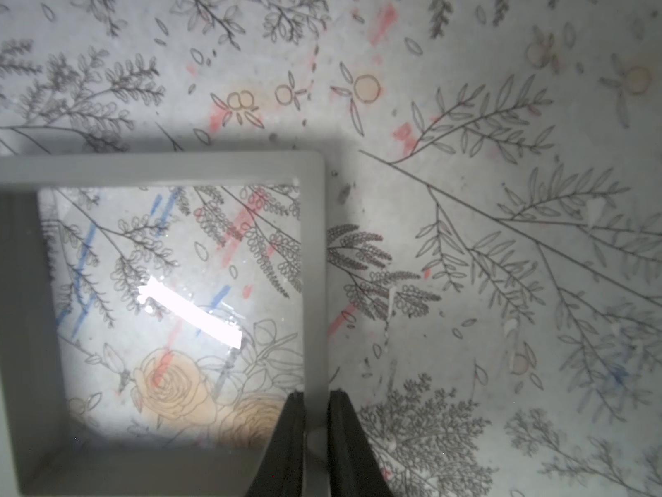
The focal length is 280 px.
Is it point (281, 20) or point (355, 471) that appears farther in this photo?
point (281, 20)

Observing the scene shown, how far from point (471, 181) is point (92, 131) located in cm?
13.1

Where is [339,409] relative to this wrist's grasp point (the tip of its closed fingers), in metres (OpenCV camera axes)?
(0.007, -0.006, -0.012)

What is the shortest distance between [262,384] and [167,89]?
10.3 cm

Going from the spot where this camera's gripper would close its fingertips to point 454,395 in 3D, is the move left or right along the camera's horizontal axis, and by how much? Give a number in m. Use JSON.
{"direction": "right", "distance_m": 0.051}

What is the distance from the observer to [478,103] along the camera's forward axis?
0.095 meters

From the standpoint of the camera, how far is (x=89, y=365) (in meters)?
0.101

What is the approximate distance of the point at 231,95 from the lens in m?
0.091

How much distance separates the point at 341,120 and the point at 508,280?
0.079 meters

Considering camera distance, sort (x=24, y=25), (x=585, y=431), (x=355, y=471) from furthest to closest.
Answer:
(x=585, y=431) > (x=24, y=25) > (x=355, y=471)

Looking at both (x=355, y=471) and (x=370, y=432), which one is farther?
(x=370, y=432)

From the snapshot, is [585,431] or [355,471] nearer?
[355,471]

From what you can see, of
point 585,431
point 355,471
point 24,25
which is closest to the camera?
point 355,471

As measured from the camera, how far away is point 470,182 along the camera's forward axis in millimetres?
98

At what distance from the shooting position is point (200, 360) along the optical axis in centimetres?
10.2

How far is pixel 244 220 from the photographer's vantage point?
9.7 centimetres

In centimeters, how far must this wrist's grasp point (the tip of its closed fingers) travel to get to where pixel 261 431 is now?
3.0

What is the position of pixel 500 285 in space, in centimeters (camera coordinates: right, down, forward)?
(6.1, 1.3, 10.3)

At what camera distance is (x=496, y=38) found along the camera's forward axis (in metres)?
0.093

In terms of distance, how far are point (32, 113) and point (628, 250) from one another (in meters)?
0.212

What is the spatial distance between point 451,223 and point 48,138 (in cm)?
14.3

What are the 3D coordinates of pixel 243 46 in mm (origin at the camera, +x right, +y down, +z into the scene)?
(-29, -62, 90)

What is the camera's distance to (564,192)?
0.329 feet

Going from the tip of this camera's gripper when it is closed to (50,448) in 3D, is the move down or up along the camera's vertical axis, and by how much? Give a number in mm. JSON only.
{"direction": "down", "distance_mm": 19}

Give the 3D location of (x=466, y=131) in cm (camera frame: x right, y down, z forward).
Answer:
(4.5, -3.7, 9.6)

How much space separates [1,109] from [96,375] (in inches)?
3.66

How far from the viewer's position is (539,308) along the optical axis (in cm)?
10.5
